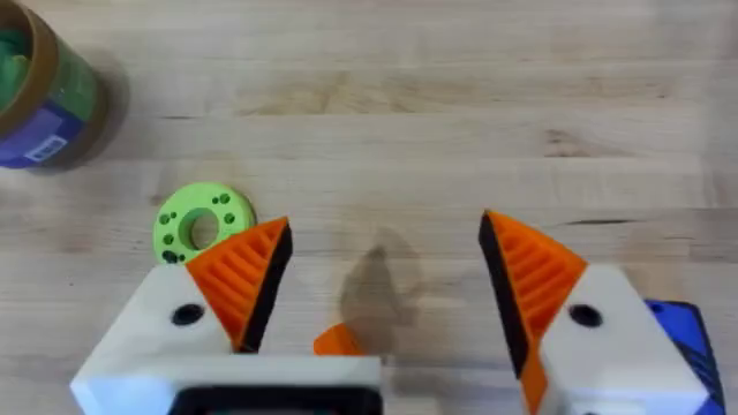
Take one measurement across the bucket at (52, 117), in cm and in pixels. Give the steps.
True span ~ 12.4 cm
Edge pixels: (53, 32), (53, 166)
Apparent span = 166 - 32 = 134 px
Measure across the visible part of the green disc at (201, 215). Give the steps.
True span ~ 8.7 cm
Edge pixels: (153, 241), (239, 195)
Apparent span = sqrt((239 - 153)**2 + (241 - 195)**2) = 98 px
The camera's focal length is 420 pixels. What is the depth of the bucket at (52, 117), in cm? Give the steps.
Depth = focal length * true span / apparent span = 420 * 12.4 / 134 = 38.9 cm
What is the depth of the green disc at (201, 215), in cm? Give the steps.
Depth = focal length * true span / apparent span = 420 * 8.7 / 98 = 37.3 cm
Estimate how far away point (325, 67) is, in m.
0.42
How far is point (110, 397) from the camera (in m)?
0.10
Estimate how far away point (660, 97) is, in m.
0.38
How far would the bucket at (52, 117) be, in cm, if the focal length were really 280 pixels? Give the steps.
Depth = focal length * true span / apparent span = 280 * 12.4 / 134 = 25.9 cm
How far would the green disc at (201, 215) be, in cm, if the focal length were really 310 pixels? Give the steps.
Depth = focal length * true span / apparent span = 310 * 8.7 / 98 = 27.5 cm
